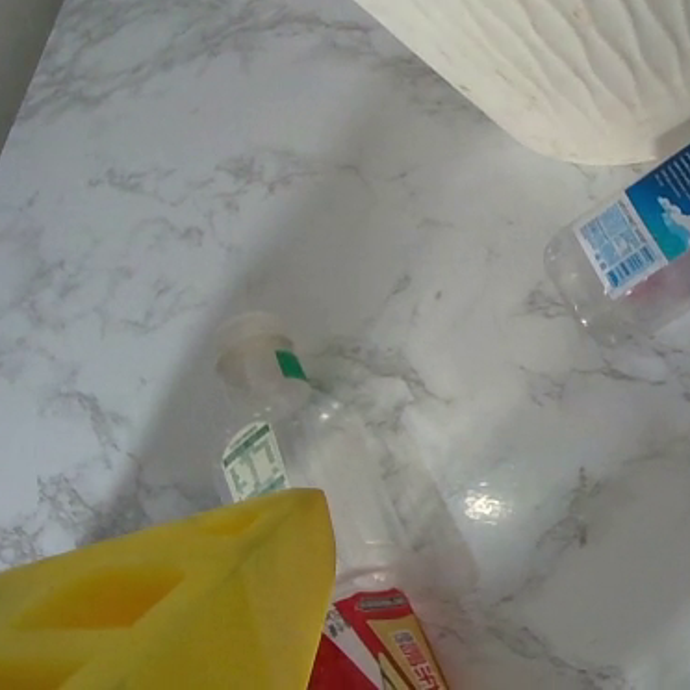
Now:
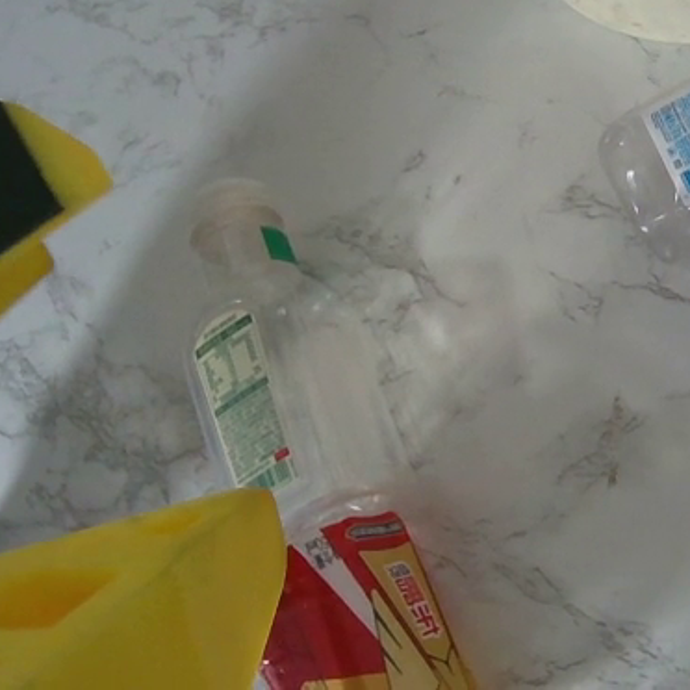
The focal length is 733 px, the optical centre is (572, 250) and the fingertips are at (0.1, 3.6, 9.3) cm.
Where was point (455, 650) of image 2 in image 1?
out of view
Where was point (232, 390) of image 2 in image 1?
[255, 490]
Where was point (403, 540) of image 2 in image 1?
[407, 612]
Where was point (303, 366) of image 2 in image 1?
[315, 465]
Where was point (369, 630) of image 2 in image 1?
[377, 687]
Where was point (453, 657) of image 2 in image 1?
out of view
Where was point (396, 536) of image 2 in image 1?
[400, 609]
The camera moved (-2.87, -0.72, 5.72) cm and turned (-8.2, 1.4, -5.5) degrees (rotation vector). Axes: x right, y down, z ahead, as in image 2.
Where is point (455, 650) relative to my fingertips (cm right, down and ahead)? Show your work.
Same point in image 1: out of view, so can't triangulate
Depth by eye: about 26.1 cm
Right of the camera: about -4.2 cm
Down from the camera: about 14.4 cm
From the fingertips = (right, down, depth) - fingertips = (-4.2, 14.4, 26.1) - (0.1, 3.6, 9.3) = (-4.3, 10.8, 16.8) cm
If I closed now, would that point be between the fingertips? no
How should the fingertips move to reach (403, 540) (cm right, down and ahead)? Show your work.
Same point in image 1: (407, 612)
Lens distortion: small
With the camera's turn undone = (407, 612) rotated by (8.2, -1.4, 5.5) degrees = (370, 474)
Shift in y = 474 - 540 = -66 px
Pixels from centre = 474 - 250 = 224 px
Depth = (focal length * move down - pixels from centre * move ahead) / shift = (733 * (-0.72) - 224 * 5.72) / (-66) = (-527.76 - 1281.28) / (-66) = -1809.04 / (-66) = 27.4 cm
Right of the camera = (x - centre x) * depth / focal length = (403 - 572) * 27.4 / 733 = -6.3 cm
Down from the camera = (y - centre y) * depth / focal length = (540 - 250) * 27.4 / 733 = 10.8 cm
From the fingertips = (right, down, depth) - fingertips = (-6.3, 10.8, 27.4) - (0.1, 3.6, 9.3) = (-6.4, 7.2, 18.1) cm
If I closed now, would that point be between the fingertips? no
